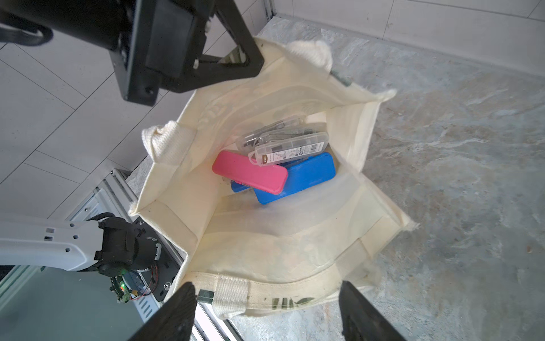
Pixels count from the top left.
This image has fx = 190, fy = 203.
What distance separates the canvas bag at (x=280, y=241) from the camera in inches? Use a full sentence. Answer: In camera coordinates, the canvas bag at (x=280, y=241) has a depth of 10.7 inches.
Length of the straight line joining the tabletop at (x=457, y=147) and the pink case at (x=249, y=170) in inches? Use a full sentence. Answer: From the tabletop at (x=457, y=147) to the pink case at (x=249, y=170) it is 16.0 inches.
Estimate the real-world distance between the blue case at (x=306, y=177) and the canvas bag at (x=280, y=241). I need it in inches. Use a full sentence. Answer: The Euclidean distance from the blue case at (x=306, y=177) to the canvas bag at (x=280, y=241) measures 3.8 inches.
